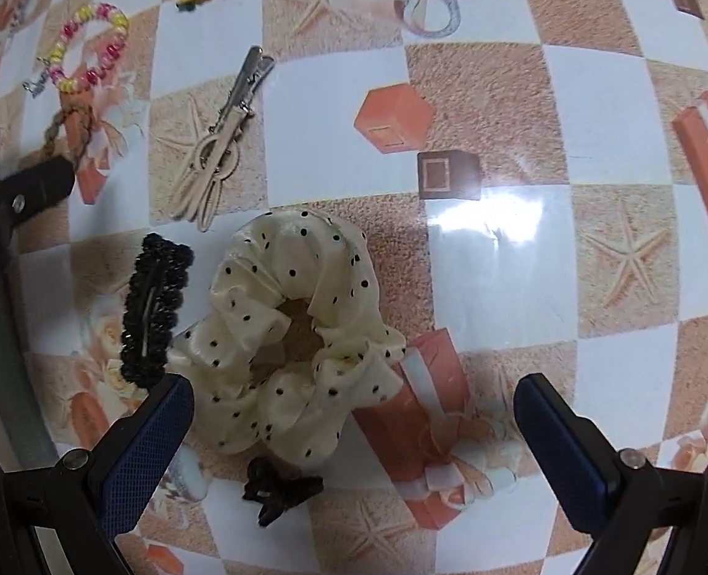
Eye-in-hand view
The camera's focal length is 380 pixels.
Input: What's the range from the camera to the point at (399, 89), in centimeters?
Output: 14.4
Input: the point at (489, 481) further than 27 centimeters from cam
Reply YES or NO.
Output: NO.
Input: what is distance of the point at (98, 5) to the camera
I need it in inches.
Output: 5.8
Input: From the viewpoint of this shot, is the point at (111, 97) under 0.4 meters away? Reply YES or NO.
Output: YES.
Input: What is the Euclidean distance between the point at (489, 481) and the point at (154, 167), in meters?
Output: 0.222
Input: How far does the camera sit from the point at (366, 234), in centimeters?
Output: 15.1
